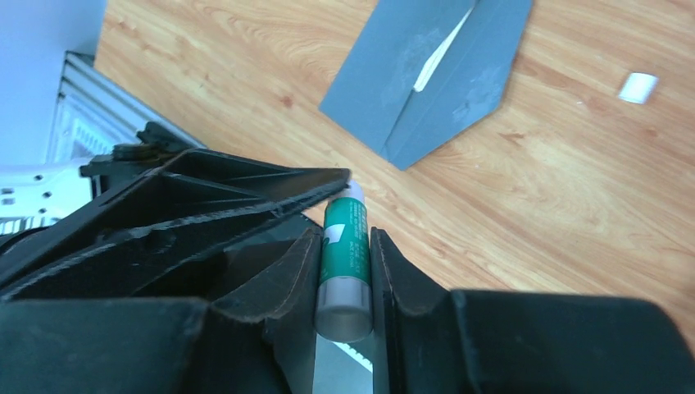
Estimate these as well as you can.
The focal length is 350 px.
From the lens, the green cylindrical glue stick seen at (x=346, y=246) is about thirteen centimetres away.
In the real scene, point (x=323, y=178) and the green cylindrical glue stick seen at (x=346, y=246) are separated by four centimetres, point to point.
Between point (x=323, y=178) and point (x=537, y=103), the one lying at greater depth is point (x=537, y=103).
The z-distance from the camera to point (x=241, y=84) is forty-six centimetres.
